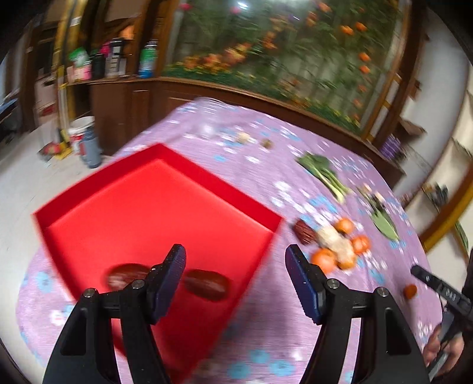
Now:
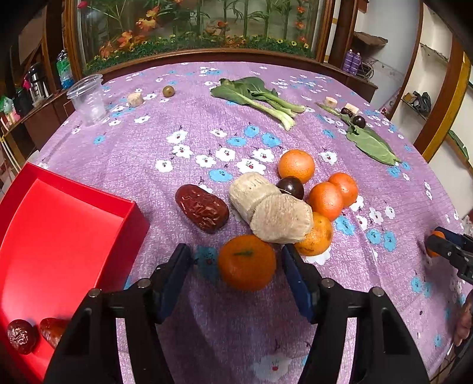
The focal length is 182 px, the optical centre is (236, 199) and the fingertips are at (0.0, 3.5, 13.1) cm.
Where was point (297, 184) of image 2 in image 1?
[344, 235]
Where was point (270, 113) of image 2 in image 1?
[331, 188]
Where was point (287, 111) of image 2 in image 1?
[341, 190]
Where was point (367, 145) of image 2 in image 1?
[381, 225]
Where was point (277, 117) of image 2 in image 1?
[335, 192]
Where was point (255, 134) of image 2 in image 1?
[324, 201]
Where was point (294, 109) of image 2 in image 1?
[345, 190]
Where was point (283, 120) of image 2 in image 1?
[338, 196]
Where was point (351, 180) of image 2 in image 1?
[368, 240]
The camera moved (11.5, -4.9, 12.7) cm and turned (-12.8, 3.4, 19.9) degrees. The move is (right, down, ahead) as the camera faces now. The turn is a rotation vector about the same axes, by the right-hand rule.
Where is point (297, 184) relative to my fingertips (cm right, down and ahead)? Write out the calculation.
In image 1: (344, 235)
Lens distortion: too large to triangulate
Estimated depth ~ 14.4 cm
Right of the camera ~ 5.1 cm
Down from the camera ~ -1.2 cm
From the fingertips = (right, down, depth) - fingertips = (5.1, -1.2, 14.4) - (0.0, 3.5, 13.1) = (5.1, -4.7, 1.3) cm
Would closing now pinch that exact spot? no
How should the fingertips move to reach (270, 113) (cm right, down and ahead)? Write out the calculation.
In image 1: (331, 188)
Lens distortion: too large to triangulate
Estimated depth ~ 23.7 cm
Right of the camera ~ 5.0 cm
Down from the camera ~ -12.3 cm
From the fingertips = (right, down, depth) - fingertips = (5.0, -12.3, 23.7) - (0.0, 3.5, 13.1) = (5.0, -15.8, 10.6) cm
Would closing now pinch that exact spot? no
